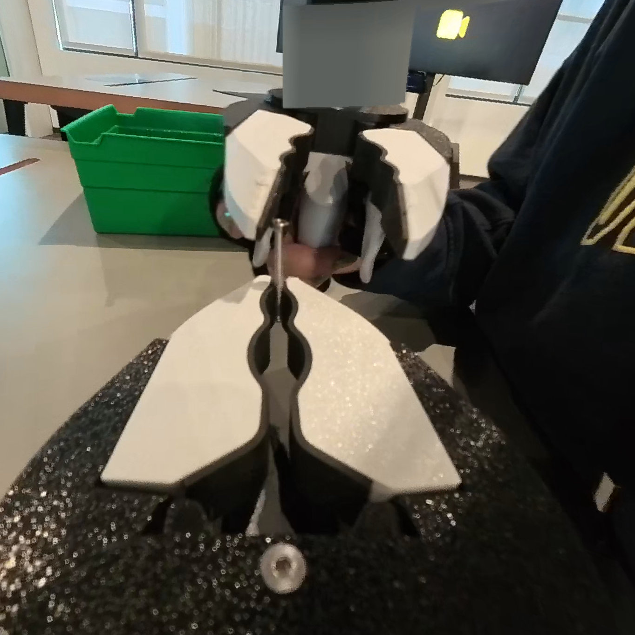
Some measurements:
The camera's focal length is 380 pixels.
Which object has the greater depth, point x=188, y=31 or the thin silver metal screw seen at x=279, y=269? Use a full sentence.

When point x=188, y=31 and the thin silver metal screw seen at x=279, y=269 are compared by camera distance, the farther is point x=188, y=31.

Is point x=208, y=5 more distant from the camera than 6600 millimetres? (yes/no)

No.

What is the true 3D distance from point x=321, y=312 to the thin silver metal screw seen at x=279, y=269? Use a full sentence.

Between point x=321, y=312 and the thin silver metal screw seen at x=279, y=269, the distance is 26 millimetres.

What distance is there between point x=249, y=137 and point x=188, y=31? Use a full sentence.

The distance separating point x=249, y=137 and point x=188, y=31 is roughly 4335 millimetres.

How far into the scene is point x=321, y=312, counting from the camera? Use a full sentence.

The distance from the camera to point x=321, y=312 is 108 millimetres.

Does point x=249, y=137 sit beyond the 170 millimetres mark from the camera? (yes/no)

No.

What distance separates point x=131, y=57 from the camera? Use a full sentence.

In camera coordinates, point x=131, y=57 has a depth of 3364 millimetres.

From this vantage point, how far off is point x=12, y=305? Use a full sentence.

Point x=12, y=305 is at a depth of 256 millimetres.

